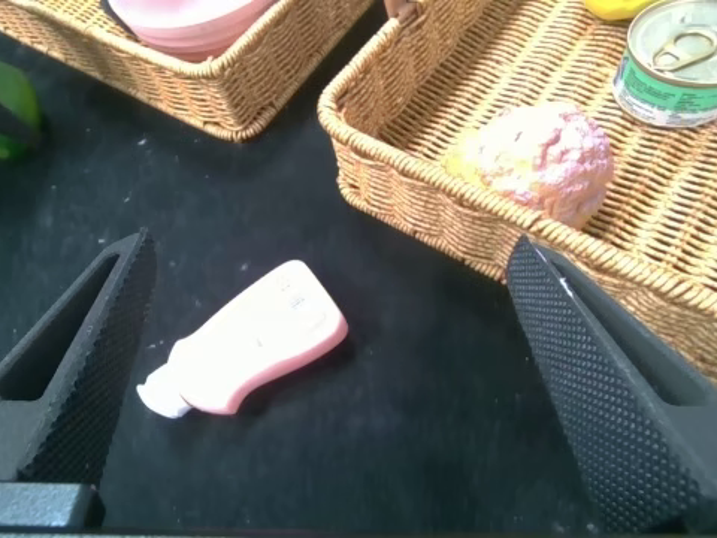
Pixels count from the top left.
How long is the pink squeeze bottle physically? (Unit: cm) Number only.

11.1

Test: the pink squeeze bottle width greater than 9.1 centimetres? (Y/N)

N

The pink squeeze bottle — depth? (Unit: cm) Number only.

25.4

